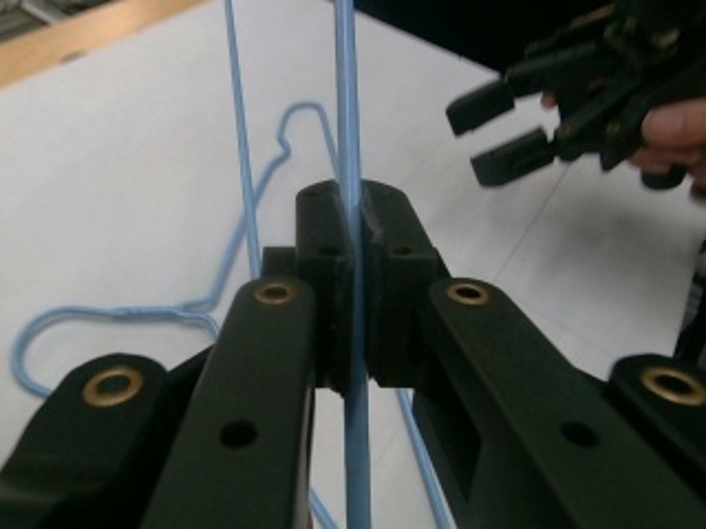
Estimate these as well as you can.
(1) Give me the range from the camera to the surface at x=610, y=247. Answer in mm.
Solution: I'd estimate 349 mm.
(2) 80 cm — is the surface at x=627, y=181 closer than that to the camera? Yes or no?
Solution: Yes.
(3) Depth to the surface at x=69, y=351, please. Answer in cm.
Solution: Roughly 23.4 cm from the viewpoint.
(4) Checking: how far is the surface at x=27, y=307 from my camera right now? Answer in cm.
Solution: About 24.4 cm.
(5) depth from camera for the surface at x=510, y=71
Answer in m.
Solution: It's about 0.304 m away.
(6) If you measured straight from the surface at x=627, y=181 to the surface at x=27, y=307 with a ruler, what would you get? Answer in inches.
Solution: Approximately 17.1 in.
